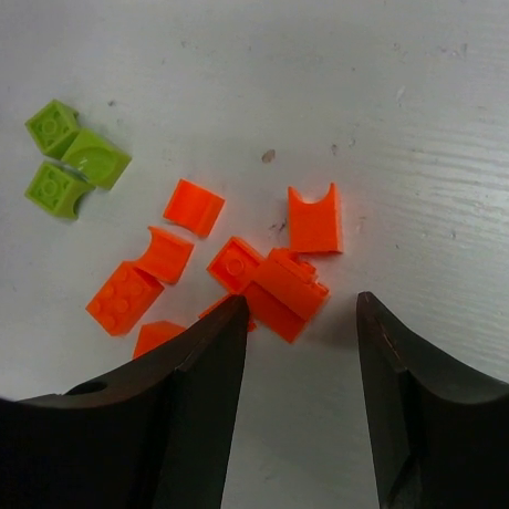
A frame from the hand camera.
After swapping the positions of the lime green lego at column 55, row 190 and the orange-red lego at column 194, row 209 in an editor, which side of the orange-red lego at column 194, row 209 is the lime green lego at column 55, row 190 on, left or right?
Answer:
right
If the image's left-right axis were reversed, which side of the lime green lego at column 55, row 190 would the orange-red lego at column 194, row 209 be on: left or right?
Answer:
left
